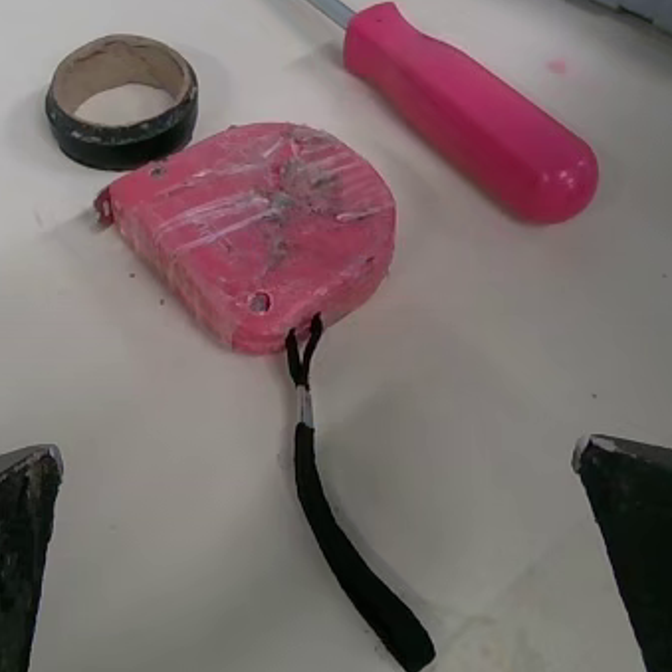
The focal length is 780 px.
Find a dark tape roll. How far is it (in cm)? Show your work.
Pixel: (121, 58)
Opposite edges: (46, 102), (197, 102)
Size in pixels = 197 - 46 = 151 px
True size ≈ 3.9 cm
Depth = focal length * true size / size in pixels = 780 * 3.9 / 151 = 20.1 cm
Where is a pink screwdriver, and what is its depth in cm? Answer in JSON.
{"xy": [496, 137], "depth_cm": 19.3}
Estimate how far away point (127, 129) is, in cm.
19.6
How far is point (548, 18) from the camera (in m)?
0.234
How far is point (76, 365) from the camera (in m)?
0.167
